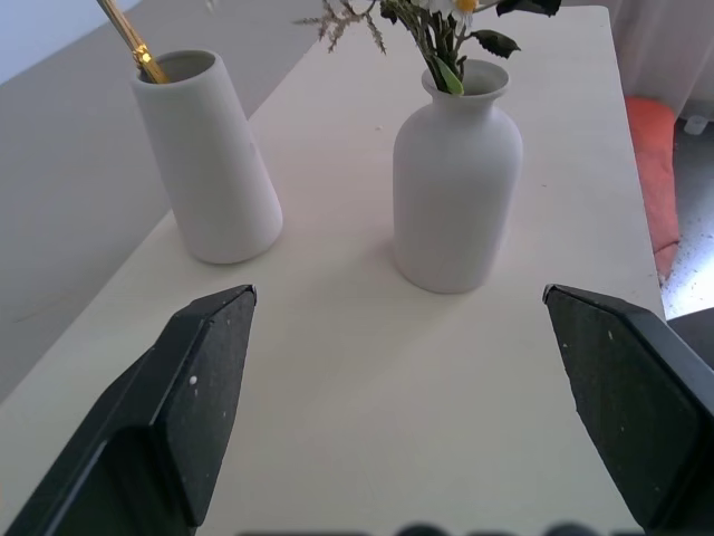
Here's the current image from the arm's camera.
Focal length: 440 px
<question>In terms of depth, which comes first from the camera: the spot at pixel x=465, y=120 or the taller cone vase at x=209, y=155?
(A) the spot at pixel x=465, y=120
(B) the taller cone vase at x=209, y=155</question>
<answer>A</answer>
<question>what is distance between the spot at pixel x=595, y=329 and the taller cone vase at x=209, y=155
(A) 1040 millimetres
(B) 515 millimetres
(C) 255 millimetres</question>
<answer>C</answer>
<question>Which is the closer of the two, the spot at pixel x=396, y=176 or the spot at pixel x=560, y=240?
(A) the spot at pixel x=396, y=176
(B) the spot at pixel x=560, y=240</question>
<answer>A</answer>
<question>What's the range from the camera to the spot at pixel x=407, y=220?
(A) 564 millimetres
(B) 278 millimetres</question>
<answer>B</answer>
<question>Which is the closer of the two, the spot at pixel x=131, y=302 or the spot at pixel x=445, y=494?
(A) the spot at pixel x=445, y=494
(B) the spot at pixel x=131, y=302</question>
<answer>A</answer>
